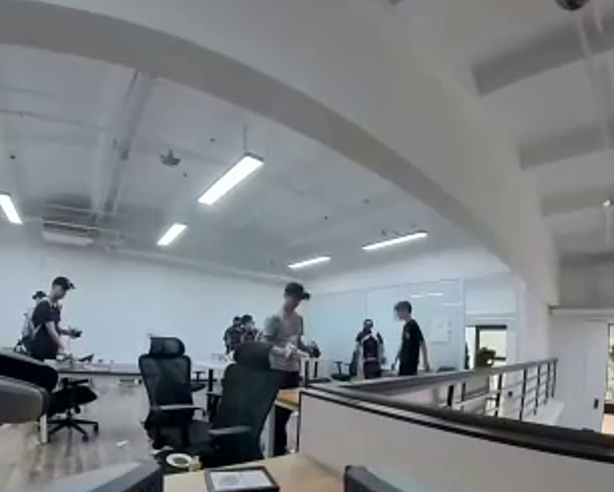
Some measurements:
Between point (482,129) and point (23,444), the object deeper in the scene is point (482,129).
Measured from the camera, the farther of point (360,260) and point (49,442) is point (360,260).
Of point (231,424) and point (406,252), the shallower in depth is point (231,424).
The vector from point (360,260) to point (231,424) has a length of 16.4 ft.
